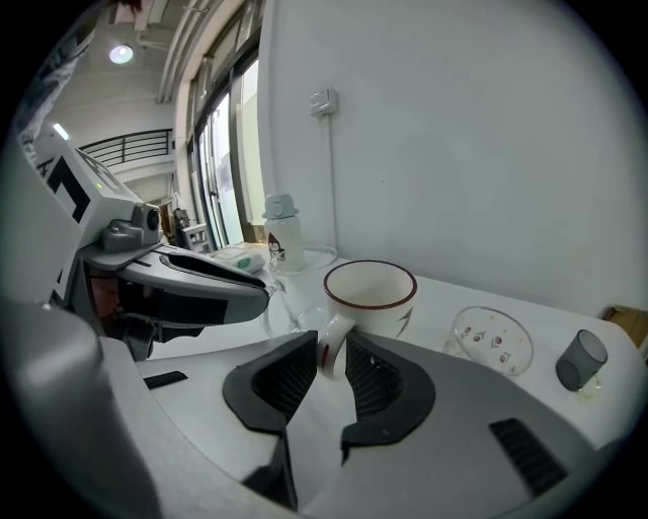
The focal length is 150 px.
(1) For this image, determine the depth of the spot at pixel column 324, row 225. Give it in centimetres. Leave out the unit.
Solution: 54.9
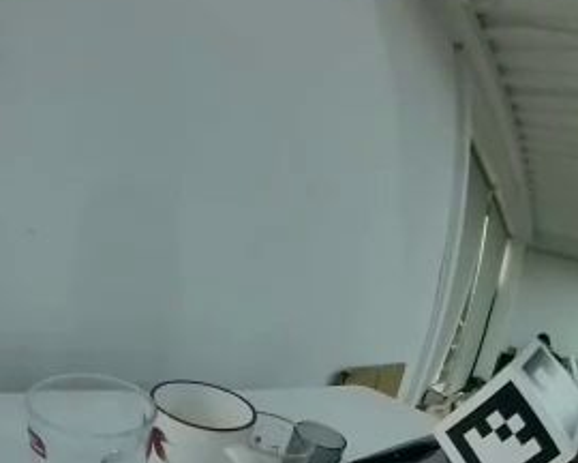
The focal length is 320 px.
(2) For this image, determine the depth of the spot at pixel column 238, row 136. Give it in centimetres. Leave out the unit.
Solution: 65.1
